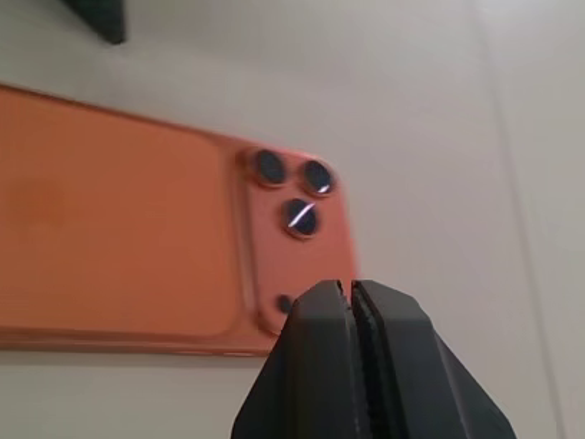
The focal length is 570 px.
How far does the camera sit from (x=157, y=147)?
18.7 cm

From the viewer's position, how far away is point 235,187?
0.197 m

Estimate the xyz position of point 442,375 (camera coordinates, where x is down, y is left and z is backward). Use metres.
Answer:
(0.019, -0.018, -0.067)

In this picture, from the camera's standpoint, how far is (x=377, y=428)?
63mm

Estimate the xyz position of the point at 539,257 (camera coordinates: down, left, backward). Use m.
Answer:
(0.019, -0.126, -0.286)

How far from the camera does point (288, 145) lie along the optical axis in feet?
0.766

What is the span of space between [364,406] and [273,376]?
0.041 ft

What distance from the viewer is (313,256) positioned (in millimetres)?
199

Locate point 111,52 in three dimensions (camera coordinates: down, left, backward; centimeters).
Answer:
(-5.9, 6.4, -20.4)

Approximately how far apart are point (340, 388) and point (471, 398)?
0.016 m

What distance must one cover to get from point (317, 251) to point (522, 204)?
0.154 metres

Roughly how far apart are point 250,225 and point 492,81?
0.232 m

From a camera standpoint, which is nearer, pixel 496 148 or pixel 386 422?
pixel 386 422

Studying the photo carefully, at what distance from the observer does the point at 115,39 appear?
20.2 cm

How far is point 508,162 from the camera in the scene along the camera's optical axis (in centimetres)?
31.7

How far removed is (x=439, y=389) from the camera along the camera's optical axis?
0.213ft

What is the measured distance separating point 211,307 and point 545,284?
0.608 ft

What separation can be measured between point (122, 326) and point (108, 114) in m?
0.070

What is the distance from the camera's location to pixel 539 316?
0.860ft
